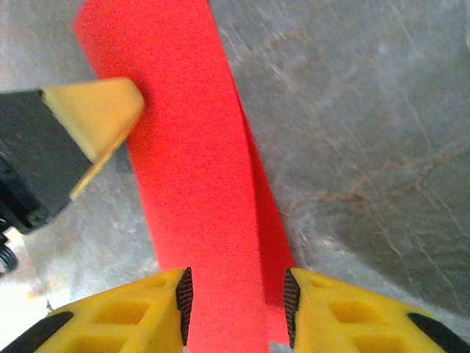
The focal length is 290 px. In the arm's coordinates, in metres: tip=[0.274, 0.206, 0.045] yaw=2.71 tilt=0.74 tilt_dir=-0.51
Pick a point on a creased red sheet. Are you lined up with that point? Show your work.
Creased red sheet: pixel (211, 212)
Spot straight below the gripper: (289, 241)
Error right in the picture ≈ -0.043 m
Error up in the picture ≈ -0.003 m
Picture right, in the arm's axes = (cos(yaw), sin(yaw)) = (cos(2.71), sin(2.71)) = (-0.908, 0.418)
Picture up, in the arm's axes = (-sin(yaw), cos(yaw)) = (-0.418, -0.908)
Move = error right · picture right + error up · picture up = -0.043 · (-0.908, 0.418) + (-0.003) · (-0.418, -0.908) = (0.040, -0.015) m
Target = tip + move = (0.274, 0.206) + (0.040, -0.015) = (0.314, 0.191) m
Distance to move = √(0.040² + (-0.015)²) = 0.043 m
Lined up (within 0.02 m)? 0.043 ≥ 0.02, so no
